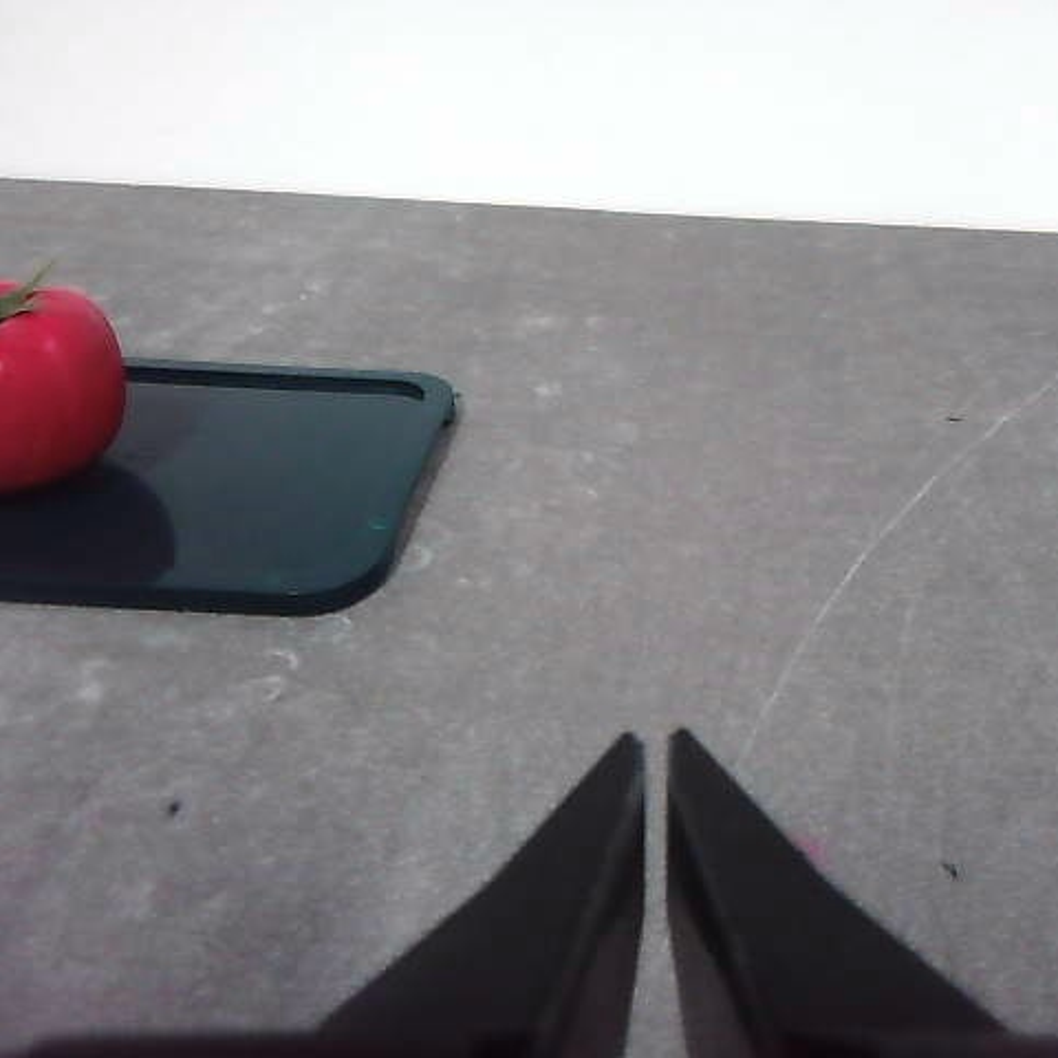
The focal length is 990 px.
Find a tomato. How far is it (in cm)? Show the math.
Pixel: (23, 358)
Edges: (26, 285), (26, 488)
Apparent size = 488 - 285 = 203 px
True size ~ 7.1 cm
Distance = focal length * true size / apparent size = 990 * 7.1 / 203 = 34.6 cm
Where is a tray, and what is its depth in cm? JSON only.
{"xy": [252, 490], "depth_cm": 36.6}
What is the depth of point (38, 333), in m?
0.333
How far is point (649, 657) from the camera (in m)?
0.307
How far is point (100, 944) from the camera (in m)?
0.220
